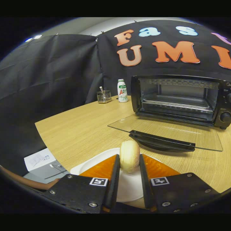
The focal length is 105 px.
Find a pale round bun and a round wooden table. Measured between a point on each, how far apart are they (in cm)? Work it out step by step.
Pale round bun: at (129, 156), depth ≈ 12.9 cm
Round wooden table: at (82, 128), depth ≈ 40.9 cm
Gap across the image ≈ 20.0 cm
Depth gap = 40.9 - 12.9 = 28.0 cm
Total distance = sqrt(gap across the image^2 + depth gap^2) = sqrt(20.0^2 + 28.0^2) = 34.4 cm
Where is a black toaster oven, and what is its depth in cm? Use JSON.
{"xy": [184, 99], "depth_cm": 39.2}
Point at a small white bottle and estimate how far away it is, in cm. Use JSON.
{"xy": [122, 90], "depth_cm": 73.1}
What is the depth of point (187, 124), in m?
0.326
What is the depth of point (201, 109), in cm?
26.1
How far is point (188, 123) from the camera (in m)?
0.321
